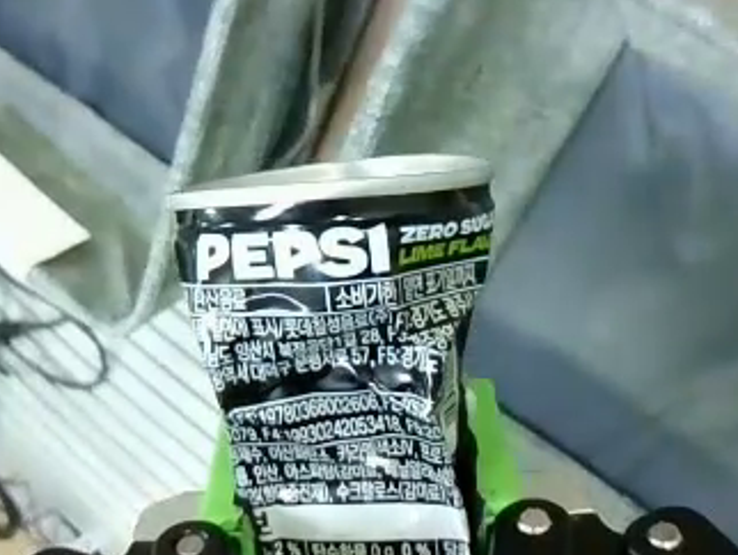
So how far away from us is the spot at <553, 411> in this picture in inches? Format: JSON
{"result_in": 13.8}
Find the depth of the spot at <12, 301>. (in inches) Format: JSON
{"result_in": 29.7}
The spot at <303, 26> and the spot at <383, 202>: which of them is farther from the lens? Format: JSON
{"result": "spot at <303, 26>"}
please estimate depth for the spot at <301, 416>
(in inches) Format: JSON
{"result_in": 4.6}
distance from camera to the spot at <381, 294> in inches? Format: JSON
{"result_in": 4.4}
what depth is the spot at <569, 292> at
(in inches) Format: JSON
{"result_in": 12.9}
Report the point-to-point distance between the spot at <569, 292> and the spot at <12, 301>. (in inches) Format: JSON
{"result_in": 23.6}
Quick check: how far is the spot at <383, 202> from the spot at <301, 416> in inches? Format: JSON
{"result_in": 1.3}
